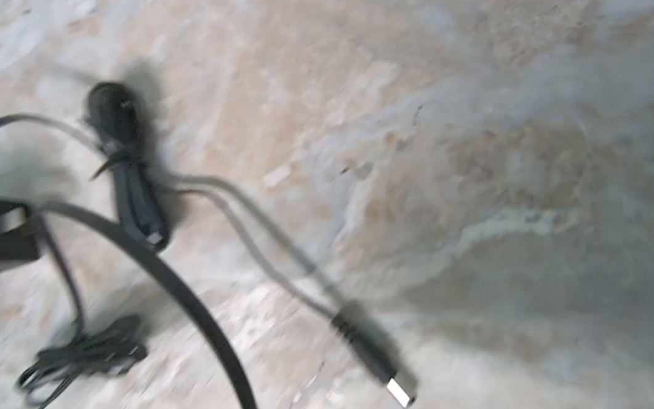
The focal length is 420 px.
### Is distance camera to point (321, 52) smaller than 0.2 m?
yes

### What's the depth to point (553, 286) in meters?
0.142 m

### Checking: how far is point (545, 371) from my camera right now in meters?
0.139 m

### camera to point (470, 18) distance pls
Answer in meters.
0.153 m

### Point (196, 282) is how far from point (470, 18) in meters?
0.131 m

